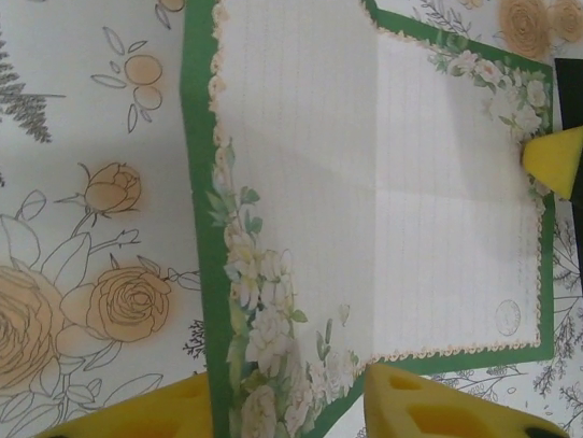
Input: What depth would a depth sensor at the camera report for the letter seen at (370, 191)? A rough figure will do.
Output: 187 mm
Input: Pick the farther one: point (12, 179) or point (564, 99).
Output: point (564, 99)
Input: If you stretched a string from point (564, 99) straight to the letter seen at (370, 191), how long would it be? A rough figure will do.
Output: 154 mm
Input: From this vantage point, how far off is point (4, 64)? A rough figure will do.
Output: 134 mm
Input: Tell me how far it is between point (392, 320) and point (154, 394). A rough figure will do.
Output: 134 mm
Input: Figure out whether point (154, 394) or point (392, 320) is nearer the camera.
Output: point (154, 394)
